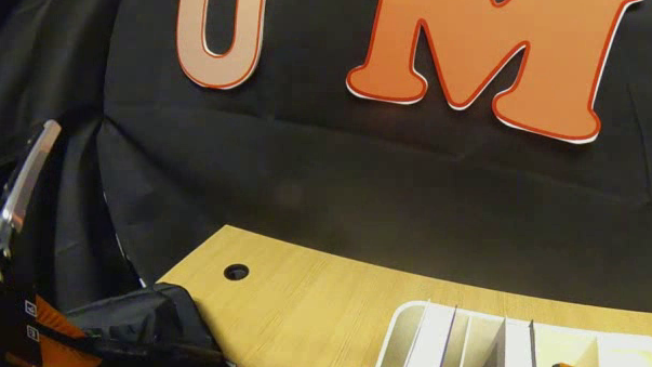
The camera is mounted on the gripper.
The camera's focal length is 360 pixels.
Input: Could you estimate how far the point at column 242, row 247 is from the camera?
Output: roughly 77.8 cm
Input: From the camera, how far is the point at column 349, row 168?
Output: roughly 58.2 cm
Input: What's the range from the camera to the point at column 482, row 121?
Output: roughly 43.0 cm
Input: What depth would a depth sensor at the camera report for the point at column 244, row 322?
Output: roughly 55.9 cm
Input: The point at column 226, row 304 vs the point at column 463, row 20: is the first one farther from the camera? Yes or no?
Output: yes
